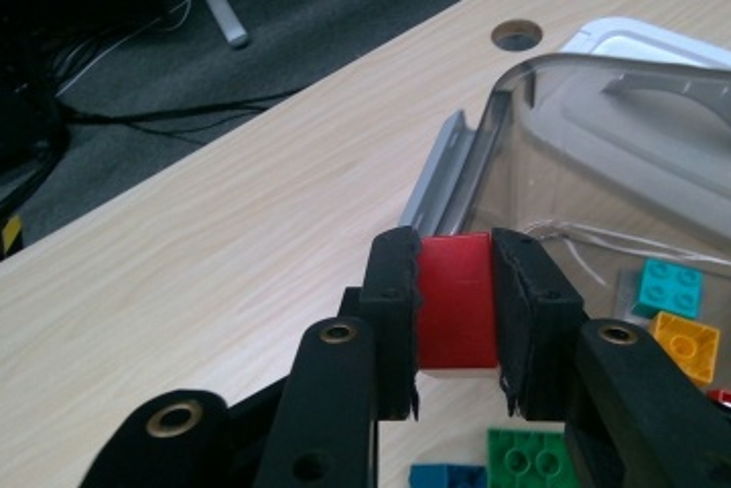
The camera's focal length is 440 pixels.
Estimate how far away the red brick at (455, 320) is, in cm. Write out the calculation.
Actual span ≈ 3.2 cm
Edges: (451, 236), (458, 368)
Apparent span = √((458 - 451)² + (368 - 236)²) = 132 px
Distance = focal length · actual span / apparent span = 440 · 3.2 / 132 = 10.7 cm
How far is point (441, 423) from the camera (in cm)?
27.0
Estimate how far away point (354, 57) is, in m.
1.440
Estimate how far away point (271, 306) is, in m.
0.325
